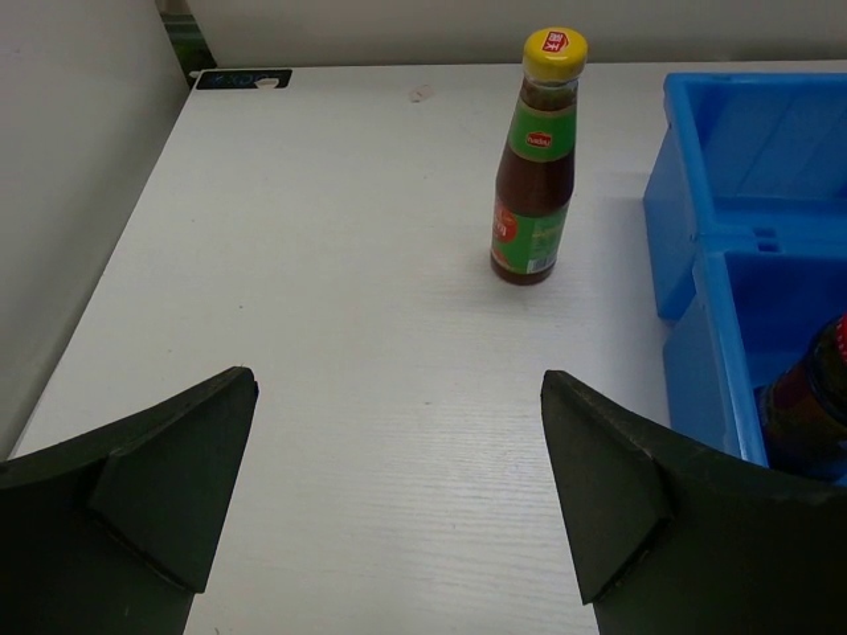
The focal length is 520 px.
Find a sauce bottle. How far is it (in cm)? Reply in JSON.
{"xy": [534, 188], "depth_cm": 33.2}
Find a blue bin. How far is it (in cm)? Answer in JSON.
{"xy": [745, 199], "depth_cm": 44.1}
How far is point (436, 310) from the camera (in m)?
0.42
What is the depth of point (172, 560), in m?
0.10
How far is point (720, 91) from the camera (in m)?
0.37
